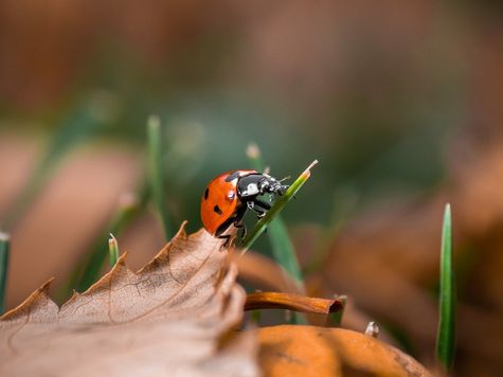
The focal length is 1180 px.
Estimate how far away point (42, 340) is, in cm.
7.6
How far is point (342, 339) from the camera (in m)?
0.076
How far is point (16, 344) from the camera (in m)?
0.076
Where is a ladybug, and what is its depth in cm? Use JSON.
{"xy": [236, 200], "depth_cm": 10.0}
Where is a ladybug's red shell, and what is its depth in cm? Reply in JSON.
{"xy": [220, 199], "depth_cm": 10.1}
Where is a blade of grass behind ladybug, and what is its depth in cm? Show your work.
Position in the image: (279, 237)
Edges: (251, 144), (304, 322)
Apparent size = √((304 − 251)² + (322 − 144)²) = 186 px
Real size ≈ 1.6 cm
Distance = focal length × real size ÷ apparent size = 1180 × 1.6 ÷ 186 = 10.2 cm
